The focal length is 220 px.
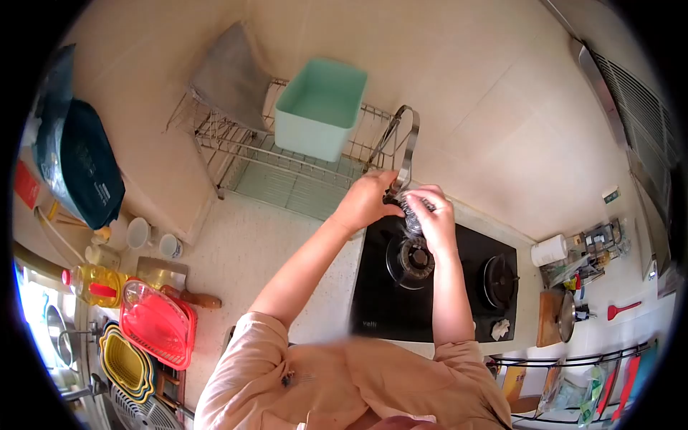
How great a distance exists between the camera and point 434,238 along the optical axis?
31.9 centimetres

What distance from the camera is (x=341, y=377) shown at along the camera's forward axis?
24.5 centimetres

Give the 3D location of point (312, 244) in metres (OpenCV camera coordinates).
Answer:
(-0.053, 0.038, 0.321)

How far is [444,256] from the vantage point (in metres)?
0.318

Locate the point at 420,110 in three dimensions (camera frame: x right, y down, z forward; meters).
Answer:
(0.233, -0.352, 0.621)

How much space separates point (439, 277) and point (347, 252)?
1.100ft

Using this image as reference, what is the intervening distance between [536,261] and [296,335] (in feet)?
4.098

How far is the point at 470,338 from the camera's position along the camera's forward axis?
311 millimetres

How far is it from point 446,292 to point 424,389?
16.6 centimetres

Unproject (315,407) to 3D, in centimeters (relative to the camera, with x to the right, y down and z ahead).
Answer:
(-3.6, 20.3, 16.9)

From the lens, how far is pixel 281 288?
0.976ft

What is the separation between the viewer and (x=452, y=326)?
1.043 feet

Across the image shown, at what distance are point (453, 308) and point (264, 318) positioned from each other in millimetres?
302

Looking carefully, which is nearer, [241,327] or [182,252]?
[241,327]

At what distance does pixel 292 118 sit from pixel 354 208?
0.169 metres

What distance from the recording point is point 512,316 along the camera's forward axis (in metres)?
0.735

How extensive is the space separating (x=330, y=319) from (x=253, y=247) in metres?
0.285

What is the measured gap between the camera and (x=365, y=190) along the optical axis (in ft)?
1.075

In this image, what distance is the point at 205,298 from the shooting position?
449 mm
